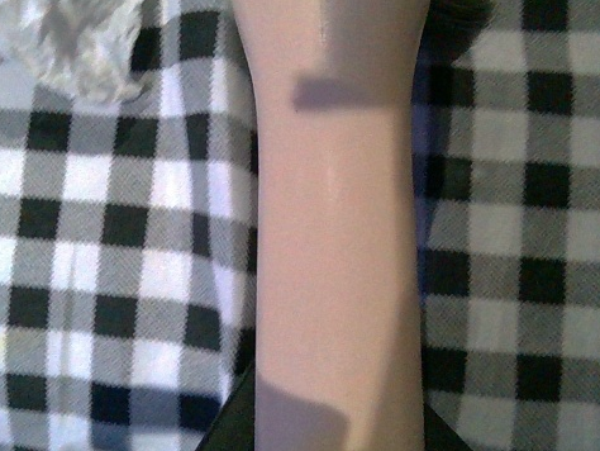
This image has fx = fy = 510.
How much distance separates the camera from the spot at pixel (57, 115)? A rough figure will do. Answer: 12 centimetres
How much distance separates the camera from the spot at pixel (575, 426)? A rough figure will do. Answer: 11 centimetres
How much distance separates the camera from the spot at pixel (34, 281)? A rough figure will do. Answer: 11 centimetres
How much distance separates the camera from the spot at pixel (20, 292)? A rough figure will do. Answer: 11 centimetres
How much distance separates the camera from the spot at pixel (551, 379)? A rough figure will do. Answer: 11 centimetres
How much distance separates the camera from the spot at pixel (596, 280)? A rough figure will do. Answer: 11 centimetres
